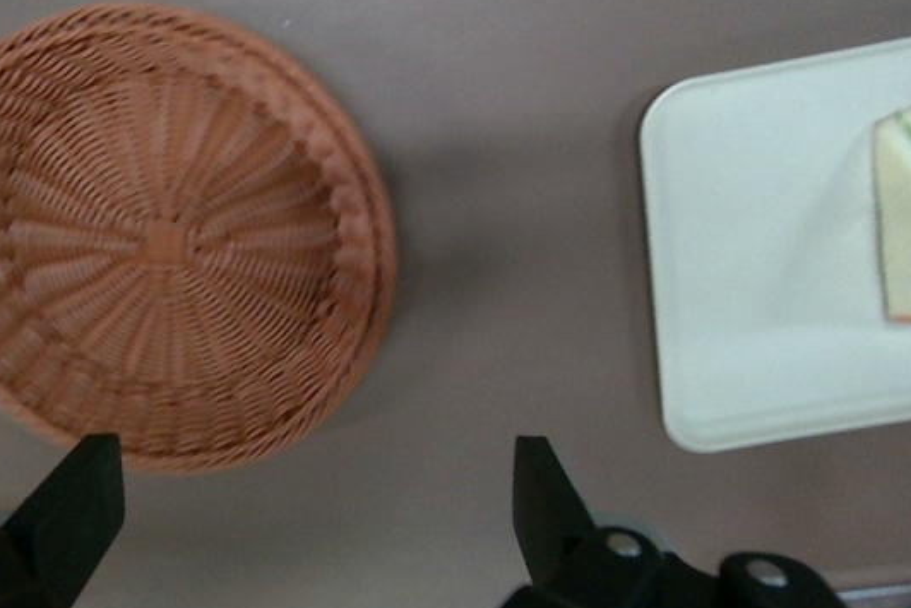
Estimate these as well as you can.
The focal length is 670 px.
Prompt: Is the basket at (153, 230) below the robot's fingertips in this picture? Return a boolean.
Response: False

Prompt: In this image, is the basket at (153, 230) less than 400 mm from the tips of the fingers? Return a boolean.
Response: True

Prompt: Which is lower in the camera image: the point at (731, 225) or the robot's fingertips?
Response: The robot's fingertips

